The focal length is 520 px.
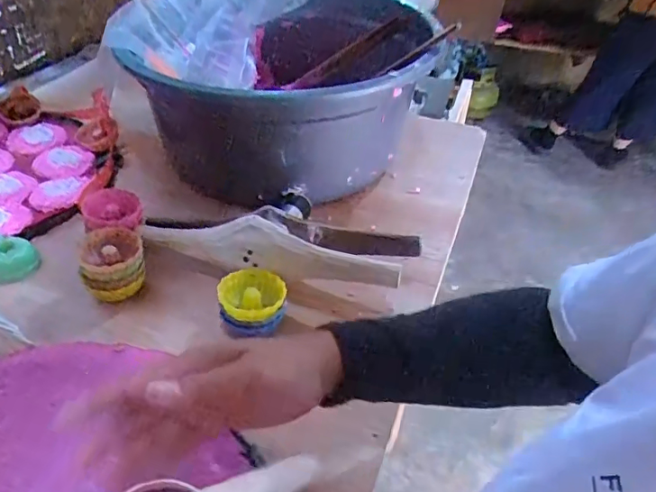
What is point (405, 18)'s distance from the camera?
714mm

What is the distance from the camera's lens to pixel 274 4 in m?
0.795

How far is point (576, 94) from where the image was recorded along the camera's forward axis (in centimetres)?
252.8

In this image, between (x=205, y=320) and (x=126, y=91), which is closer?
(x=205, y=320)

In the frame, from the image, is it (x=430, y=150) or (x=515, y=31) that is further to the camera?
(x=515, y=31)

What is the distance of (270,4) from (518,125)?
1.900 m

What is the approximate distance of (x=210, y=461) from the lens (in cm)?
37.8

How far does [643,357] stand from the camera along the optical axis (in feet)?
0.829

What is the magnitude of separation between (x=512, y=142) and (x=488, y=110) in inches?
7.32

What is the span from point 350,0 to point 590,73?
2.220 metres

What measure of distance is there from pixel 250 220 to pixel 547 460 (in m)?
0.329

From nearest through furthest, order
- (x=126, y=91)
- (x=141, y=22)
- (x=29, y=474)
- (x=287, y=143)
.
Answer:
(x=29, y=474) < (x=287, y=143) < (x=141, y=22) < (x=126, y=91)

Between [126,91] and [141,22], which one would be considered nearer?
[141,22]

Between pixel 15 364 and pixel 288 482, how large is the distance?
0.299 meters

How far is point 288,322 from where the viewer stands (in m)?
0.515

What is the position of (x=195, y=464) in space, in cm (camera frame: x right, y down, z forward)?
(-9.6, 15.9, 37.3)

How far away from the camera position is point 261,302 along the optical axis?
18.96 inches

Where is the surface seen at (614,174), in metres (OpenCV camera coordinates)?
(1.282, -0.323, 2.459)

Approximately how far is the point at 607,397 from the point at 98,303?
0.436m

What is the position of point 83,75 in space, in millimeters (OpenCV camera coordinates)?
(-394, -275, 811)

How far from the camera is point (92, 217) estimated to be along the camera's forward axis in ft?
1.758

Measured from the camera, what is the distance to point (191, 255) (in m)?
0.535

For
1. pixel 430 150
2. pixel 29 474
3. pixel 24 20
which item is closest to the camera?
pixel 29 474
